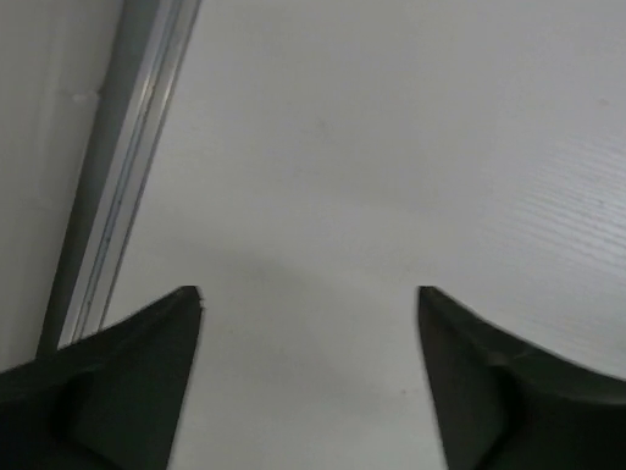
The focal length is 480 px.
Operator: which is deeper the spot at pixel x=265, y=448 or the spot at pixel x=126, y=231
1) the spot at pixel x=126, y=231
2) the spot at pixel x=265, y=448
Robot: 1
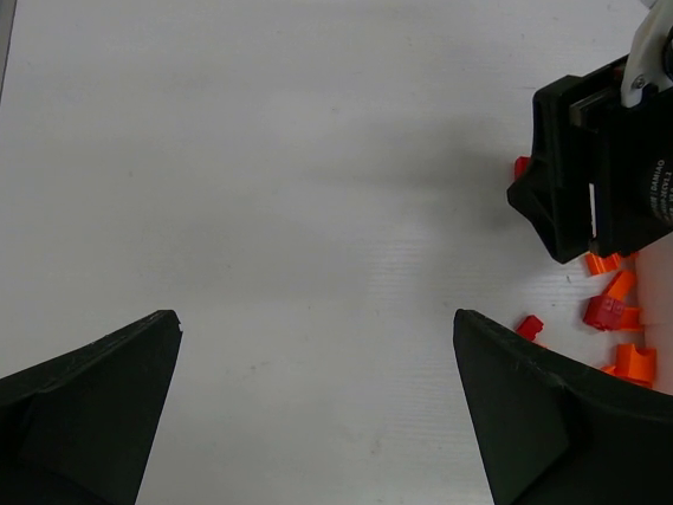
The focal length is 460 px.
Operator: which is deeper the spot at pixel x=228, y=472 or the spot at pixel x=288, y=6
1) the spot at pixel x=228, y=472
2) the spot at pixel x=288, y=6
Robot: 2
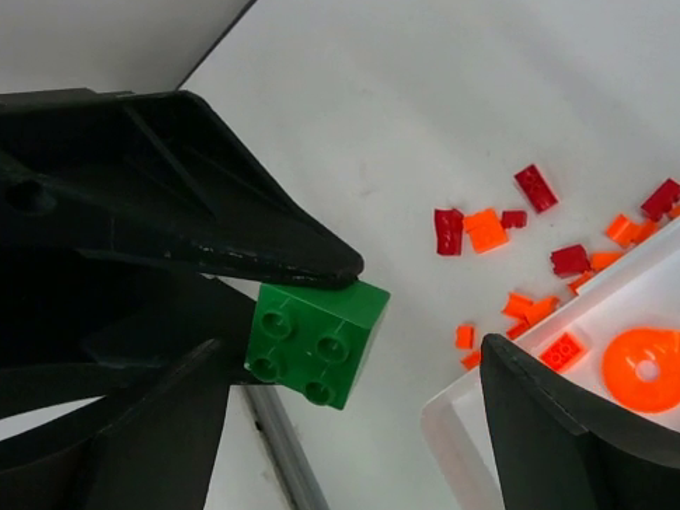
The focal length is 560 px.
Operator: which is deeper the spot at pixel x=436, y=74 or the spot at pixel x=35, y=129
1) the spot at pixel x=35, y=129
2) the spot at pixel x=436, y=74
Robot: 2
